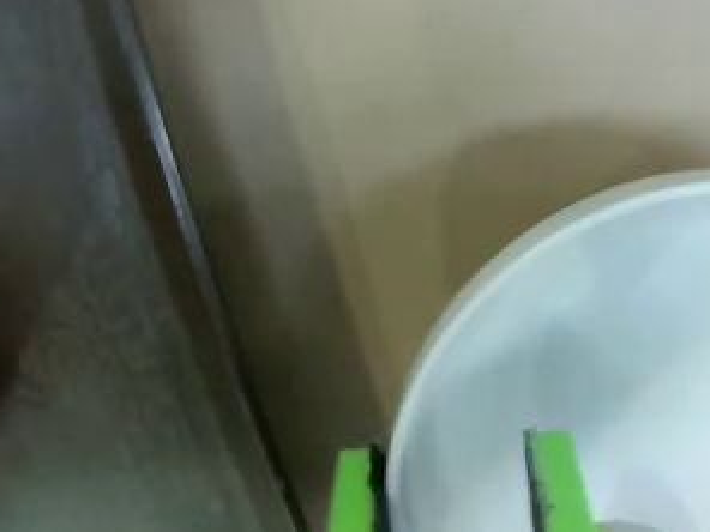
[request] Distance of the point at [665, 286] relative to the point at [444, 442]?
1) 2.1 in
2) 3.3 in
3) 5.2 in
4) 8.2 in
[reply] 1) 2.1 in
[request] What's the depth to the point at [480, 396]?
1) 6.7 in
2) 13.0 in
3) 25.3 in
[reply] 1) 6.7 in
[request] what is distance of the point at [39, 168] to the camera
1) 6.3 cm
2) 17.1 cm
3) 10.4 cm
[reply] 2) 17.1 cm
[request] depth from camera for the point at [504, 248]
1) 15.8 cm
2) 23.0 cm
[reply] 1) 15.8 cm
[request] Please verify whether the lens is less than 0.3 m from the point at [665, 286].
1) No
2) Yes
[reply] 2) Yes
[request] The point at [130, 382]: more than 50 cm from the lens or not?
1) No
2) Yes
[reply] 1) No
